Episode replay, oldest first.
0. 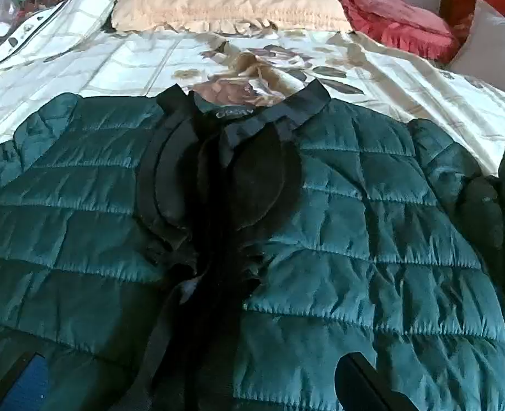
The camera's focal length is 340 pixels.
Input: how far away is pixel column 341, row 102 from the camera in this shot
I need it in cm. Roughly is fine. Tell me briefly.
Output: Close to 32 centimeters.
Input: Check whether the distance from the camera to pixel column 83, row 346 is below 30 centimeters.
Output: Yep
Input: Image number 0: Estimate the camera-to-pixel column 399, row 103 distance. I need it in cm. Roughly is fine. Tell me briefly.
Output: Looks like 40 centimeters.
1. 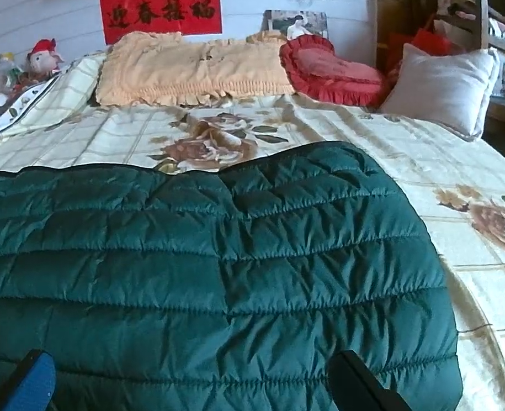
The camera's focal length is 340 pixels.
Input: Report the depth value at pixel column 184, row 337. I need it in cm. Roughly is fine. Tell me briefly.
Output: It's 17 centimeters away.
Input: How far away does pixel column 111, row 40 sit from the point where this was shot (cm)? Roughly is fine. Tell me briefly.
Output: The camera is 121 centimeters from pixel column 111, row 40.
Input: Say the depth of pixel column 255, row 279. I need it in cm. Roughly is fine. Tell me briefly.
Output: Roughly 21 centimeters.
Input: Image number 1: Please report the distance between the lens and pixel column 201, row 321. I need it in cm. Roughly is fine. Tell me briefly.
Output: The depth is 18 centimeters.
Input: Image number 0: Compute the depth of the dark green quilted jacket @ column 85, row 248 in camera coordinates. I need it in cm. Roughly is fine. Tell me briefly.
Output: 18 centimeters from the camera.
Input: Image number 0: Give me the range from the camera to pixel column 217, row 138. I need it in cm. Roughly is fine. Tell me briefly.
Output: Pixel column 217, row 138 sits about 26 centimeters away.
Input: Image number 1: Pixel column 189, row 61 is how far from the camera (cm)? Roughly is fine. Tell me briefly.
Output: 106 centimeters.
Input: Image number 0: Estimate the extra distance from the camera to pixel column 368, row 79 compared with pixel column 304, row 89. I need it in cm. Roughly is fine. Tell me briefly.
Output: by 15 centimeters
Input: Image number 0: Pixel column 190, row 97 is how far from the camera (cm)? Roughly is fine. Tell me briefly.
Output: Somewhere near 32 centimeters.
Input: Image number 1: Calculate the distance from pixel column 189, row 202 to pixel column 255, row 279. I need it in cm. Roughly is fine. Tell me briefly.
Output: My estimate is 9 centimeters.
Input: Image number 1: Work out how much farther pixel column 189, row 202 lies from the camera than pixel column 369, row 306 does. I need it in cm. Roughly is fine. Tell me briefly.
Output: Roughly 7 centimeters.
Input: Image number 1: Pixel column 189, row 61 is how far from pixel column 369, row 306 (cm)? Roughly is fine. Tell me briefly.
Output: roughly 106 centimeters
